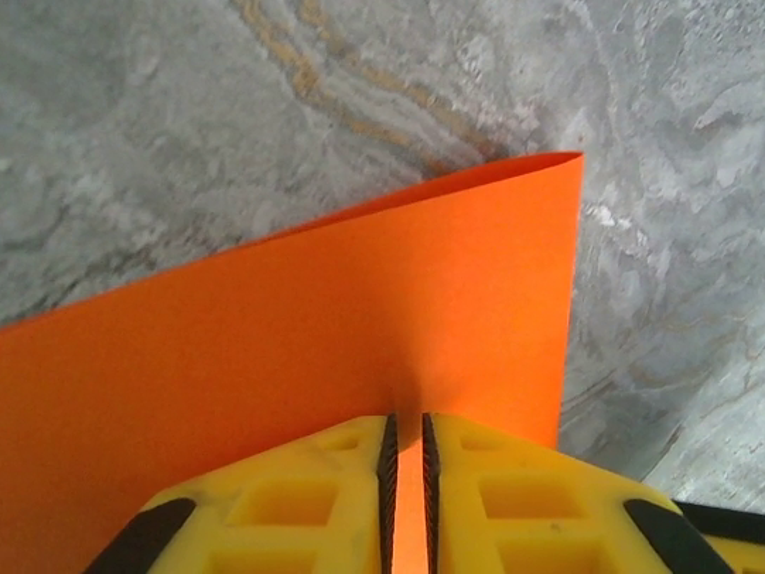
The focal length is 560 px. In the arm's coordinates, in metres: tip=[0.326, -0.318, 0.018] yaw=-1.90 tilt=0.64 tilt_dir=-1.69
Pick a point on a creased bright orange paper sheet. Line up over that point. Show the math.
Creased bright orange paper sheet: pixel (420, 299)
Spot straight below the gripper: (399, 435)
Offset right in the picture ~ 0.004 m
Offset up in the picture ~ 0.025 m
Picture right, in the arm's axes = (cos(yaw), sin(yaw)) = (cos(-1.90), sin(-1.90)) = (-0.323, -0.946)
Picture up, in the arm's axes = (-sin(yaw), cos(yaw)) = (0.946, -0.323)
Move = offset right * picture right + offset up * picture up = 0.004 * (-0.323, -0.946) + 0.025 * (0.946, -0.323) = (0.022, -0.012) m
Target = tip + move = (0.326, -0.318) + (0.022, -0.012) = (0.348, -0.330) m
Distance to move = sqrt(0.022**2 + (-0.012)**2) = 0.025 m
Lined up to begin with (within 0.02 m)? 0.025 >= 0.02, so no
